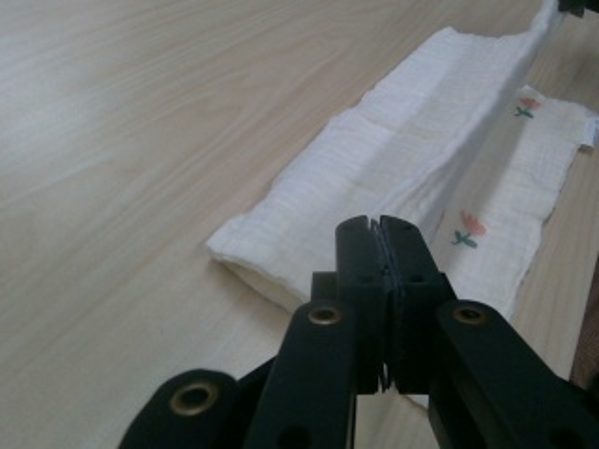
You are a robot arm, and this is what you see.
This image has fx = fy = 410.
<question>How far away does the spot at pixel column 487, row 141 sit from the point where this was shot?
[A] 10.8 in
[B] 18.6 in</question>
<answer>[A] 10.8 in</answer>
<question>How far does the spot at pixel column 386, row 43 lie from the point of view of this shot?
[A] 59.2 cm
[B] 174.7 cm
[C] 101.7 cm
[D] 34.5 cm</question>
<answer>[D] 34.5 cm</answer>
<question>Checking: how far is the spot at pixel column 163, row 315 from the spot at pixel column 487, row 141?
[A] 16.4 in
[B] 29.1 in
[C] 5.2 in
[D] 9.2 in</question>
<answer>[D] 9.2 in</answer>
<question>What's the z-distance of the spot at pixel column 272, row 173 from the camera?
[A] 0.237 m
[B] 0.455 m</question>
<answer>[A] 0.237 m</answer>
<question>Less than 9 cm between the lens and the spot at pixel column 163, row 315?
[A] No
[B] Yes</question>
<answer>[A] No</answer>
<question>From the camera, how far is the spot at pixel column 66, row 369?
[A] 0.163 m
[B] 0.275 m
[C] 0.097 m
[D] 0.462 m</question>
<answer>[A] 0.163 m</answer>
